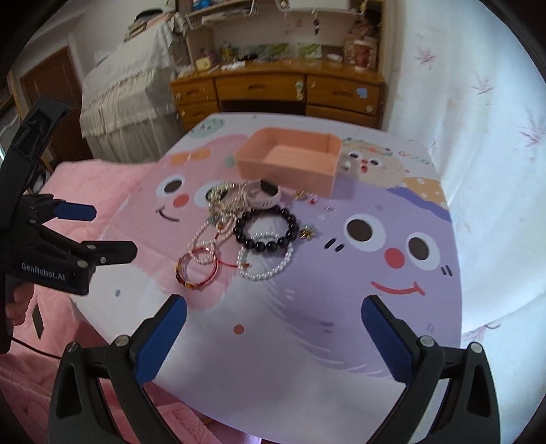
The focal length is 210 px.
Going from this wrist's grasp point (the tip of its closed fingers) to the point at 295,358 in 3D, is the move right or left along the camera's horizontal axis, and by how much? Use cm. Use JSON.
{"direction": "right", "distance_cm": 2.3}

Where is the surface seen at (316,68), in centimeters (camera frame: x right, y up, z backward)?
(19.6, 76.8, -72.4)

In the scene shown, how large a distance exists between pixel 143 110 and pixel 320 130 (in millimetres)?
1287

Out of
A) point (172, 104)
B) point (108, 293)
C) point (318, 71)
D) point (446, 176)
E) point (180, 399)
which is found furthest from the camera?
point (172, 104)

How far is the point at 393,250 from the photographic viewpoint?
10.58 inches

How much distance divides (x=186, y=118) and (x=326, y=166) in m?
1.20

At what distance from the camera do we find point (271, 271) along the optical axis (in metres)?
0.26

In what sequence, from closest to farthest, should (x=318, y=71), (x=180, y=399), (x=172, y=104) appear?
(x=180, y=399) < (x=318, y=71) < (x=172, y=104)

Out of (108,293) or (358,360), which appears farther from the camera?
(108,293)

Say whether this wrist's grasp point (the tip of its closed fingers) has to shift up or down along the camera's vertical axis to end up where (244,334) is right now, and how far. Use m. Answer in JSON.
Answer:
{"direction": "down", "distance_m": 0.080}

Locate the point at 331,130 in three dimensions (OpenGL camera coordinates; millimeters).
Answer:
(145, 263, -465)

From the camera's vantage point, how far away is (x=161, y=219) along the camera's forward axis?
34.1 cm

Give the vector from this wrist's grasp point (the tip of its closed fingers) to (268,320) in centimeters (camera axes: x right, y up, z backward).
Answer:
(-0.8, -6.4, -10.3)

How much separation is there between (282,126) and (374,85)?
0.56m

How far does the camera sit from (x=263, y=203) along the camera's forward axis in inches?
11.94

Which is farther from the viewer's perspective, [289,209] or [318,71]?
[318,71]

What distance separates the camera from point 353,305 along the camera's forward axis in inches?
9.13

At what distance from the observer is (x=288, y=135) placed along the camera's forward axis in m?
0.40

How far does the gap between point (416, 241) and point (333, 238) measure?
0.14 metres

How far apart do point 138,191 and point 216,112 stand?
35.38 inches

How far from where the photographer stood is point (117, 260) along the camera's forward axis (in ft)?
0.42

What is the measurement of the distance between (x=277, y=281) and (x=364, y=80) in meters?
0.90

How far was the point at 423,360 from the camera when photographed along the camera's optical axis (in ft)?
0.17

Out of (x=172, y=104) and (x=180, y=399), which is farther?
(x=172, y=104)

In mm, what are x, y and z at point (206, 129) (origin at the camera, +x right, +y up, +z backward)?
(-193, 303, -526)

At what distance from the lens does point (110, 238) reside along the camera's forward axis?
1.081 feet

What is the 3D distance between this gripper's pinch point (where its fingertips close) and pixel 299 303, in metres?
0.12
